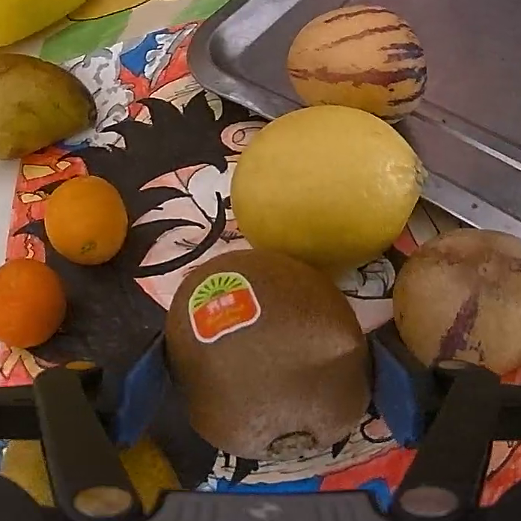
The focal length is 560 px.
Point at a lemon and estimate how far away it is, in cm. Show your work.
Pixel: (327, 186)
Opposite edges: (240, 156), (411, 213)
Span in pixels = sqrt((411 - 240)^2 + (213 - 156)^2) = 180 px
Physical span: about 5.6 cm
Depth = focal length * physical span / span in pixels = 560 * 5.6 / 180 = 17.4 cm
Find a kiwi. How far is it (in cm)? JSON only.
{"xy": [269, 352], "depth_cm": 12.8}
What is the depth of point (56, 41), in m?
0.329
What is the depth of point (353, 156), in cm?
16.3
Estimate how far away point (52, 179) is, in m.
0.250
